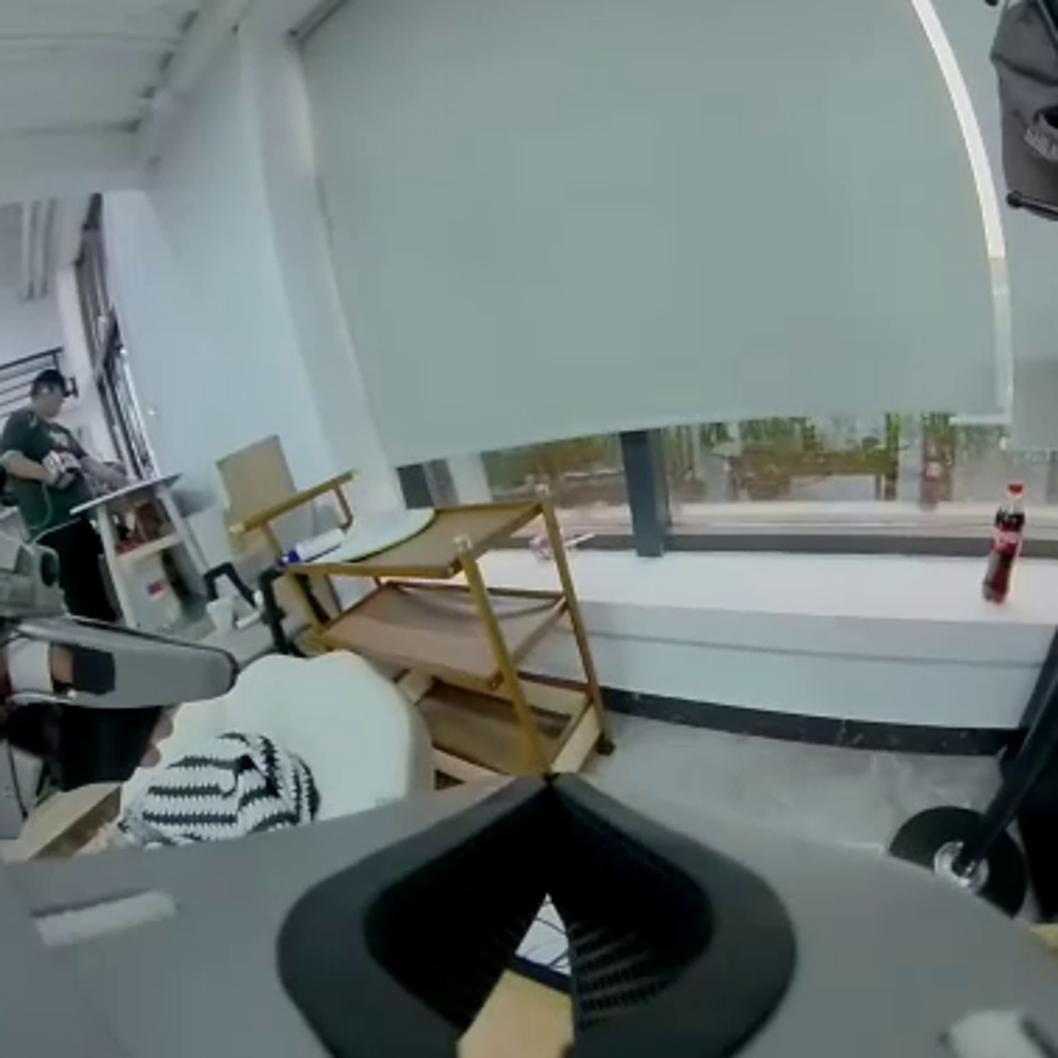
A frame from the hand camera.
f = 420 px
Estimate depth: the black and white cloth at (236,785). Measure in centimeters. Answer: Around 63.4 centimetres
